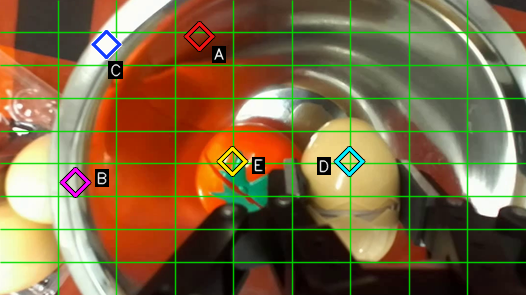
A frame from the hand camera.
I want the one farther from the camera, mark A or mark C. Mark A.
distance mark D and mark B About 11.5 cm.
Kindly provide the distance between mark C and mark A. About 4.1 cm.
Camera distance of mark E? About 17.7 cm.
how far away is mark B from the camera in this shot About 15.5 cm.
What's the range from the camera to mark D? About 14.4 cm.
